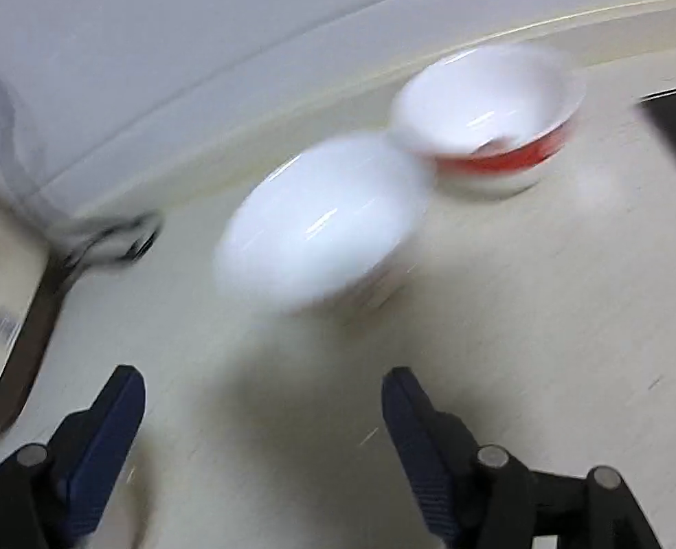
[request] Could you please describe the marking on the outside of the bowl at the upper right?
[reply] It has a red band around its outside.
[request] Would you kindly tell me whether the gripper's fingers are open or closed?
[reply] They are open.
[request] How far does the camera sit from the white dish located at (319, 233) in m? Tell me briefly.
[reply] I'd estimate 0.246 m.
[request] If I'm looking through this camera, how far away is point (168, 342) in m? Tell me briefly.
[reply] About 0.279 m.
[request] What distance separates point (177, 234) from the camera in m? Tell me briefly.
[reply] Roughly 0.361 m.
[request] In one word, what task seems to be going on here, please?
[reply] Stacking
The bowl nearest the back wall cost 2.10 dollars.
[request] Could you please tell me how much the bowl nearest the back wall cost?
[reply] 2.10 dollars
